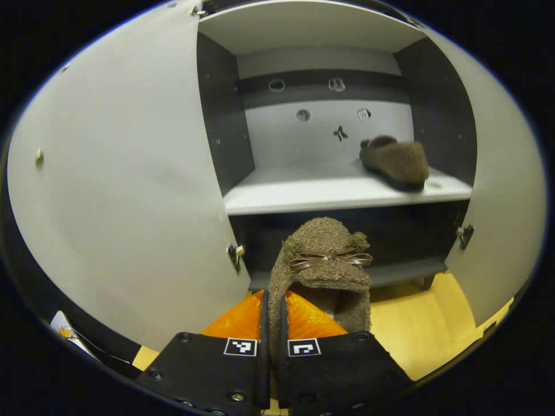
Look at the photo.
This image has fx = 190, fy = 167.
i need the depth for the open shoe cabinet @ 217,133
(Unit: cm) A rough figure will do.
29 cm
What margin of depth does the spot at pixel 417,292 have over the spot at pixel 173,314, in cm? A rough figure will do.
19 cm
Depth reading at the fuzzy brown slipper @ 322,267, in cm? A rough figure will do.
13 cm
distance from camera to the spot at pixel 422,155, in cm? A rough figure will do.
20 cm
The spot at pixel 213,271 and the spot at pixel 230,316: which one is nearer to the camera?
the spot at pixel 230,316
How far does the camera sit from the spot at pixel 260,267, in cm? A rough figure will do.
41 cm
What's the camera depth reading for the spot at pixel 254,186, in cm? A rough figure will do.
38 cm
